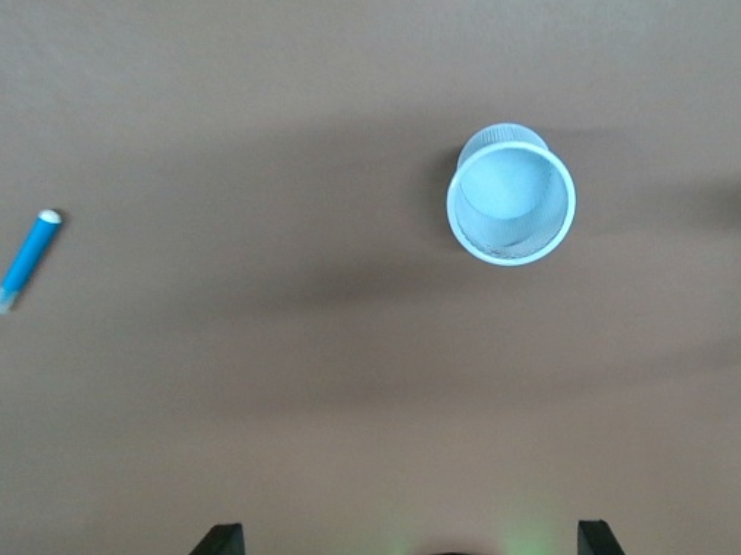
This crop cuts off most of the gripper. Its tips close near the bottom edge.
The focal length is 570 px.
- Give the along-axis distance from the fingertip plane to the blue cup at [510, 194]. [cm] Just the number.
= 33.7
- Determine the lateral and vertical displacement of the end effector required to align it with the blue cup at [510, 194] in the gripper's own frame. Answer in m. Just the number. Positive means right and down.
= [0.067, -0.133]
